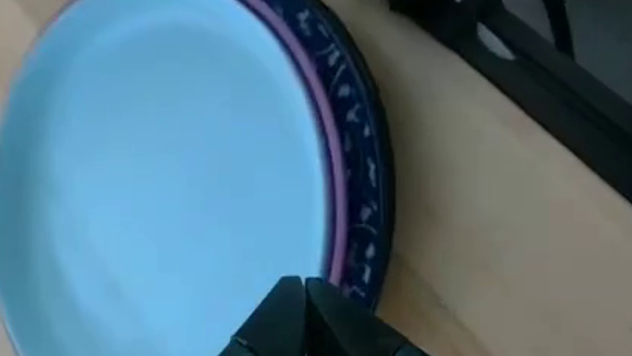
point [83, 9] distance from lens ... 20.9 cm
point [108, 45] z-depth ... 21.9 cm
sensor-to-point [5, 175] distance ... 23.7 cm
Euclidean point [5, 175]–point [611, 333] ... 26.6 cm
point [611, 333] depth estimate ... 16.4 cm
